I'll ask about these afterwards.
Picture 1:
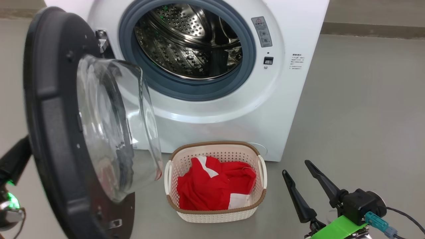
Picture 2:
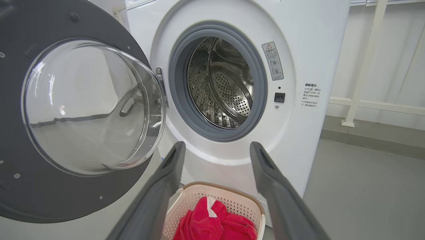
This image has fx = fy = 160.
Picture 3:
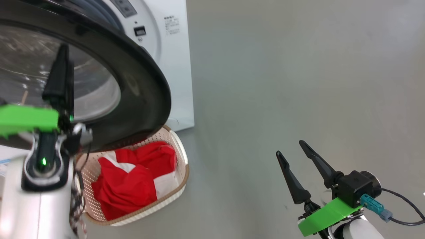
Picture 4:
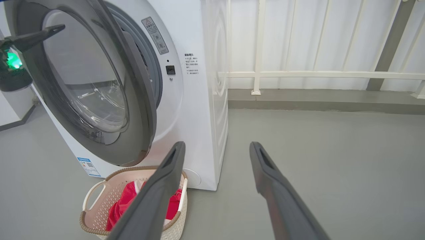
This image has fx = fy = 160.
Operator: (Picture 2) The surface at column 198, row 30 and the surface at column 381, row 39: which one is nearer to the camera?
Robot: the surface at column 198, row 30
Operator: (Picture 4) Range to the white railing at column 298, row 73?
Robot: 1.098 m
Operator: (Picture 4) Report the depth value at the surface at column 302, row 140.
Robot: 0.827 m
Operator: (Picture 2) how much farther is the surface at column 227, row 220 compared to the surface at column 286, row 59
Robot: 0.152 m
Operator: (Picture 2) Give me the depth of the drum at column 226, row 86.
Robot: 0.783 m
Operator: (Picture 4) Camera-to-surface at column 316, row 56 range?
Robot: 1.034 m
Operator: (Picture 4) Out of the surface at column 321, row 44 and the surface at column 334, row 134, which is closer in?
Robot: the surface at column 334, row 134
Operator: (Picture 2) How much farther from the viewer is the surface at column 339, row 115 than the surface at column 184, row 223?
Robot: 0.513 m
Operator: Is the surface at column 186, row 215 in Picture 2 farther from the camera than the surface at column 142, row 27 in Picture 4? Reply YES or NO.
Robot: YES
